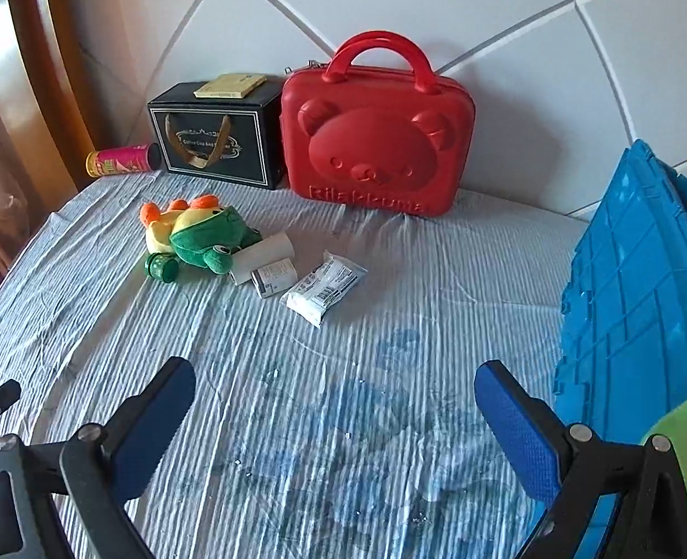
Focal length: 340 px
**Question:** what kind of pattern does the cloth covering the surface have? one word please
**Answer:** striped

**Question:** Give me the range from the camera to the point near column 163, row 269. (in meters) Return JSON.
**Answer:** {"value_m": 0.470}

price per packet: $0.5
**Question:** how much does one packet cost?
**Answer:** $0.5 per packet

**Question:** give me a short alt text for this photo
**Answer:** a robot gripper over a cloth-covered surface with a plush toy, a red case and other small items near a tiled wall.

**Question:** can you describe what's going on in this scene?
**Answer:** a gripper with two dark arms and blue pads is reaching over a surface covered with a wrinkled, stained cloth. a plush toy, a white cylinder, a small white packet and a few other small things lie in the middle, with a case and a black box against the tiled wall behind. a big blue plastic crate stands on the right.

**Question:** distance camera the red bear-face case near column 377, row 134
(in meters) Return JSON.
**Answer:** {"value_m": 0.446}

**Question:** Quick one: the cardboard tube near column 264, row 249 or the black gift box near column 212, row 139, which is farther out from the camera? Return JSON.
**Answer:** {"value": "black gift box"}

